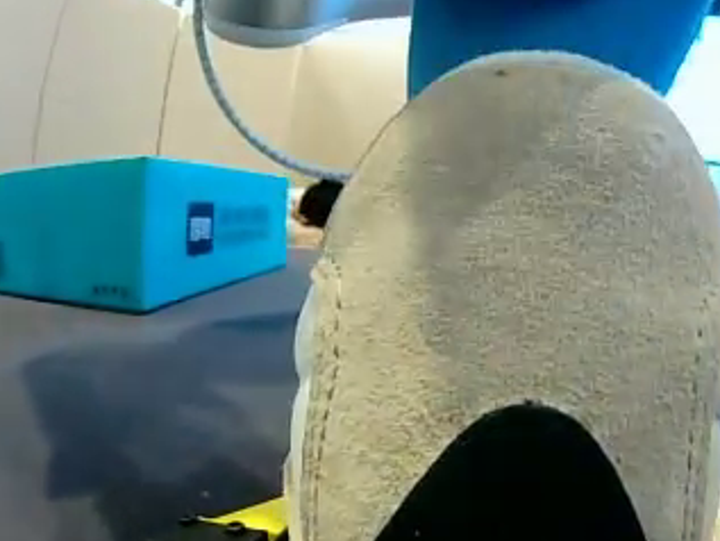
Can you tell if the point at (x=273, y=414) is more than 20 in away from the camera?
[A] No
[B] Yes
A

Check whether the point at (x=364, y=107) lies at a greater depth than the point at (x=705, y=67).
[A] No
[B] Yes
B

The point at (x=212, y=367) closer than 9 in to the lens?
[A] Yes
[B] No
B

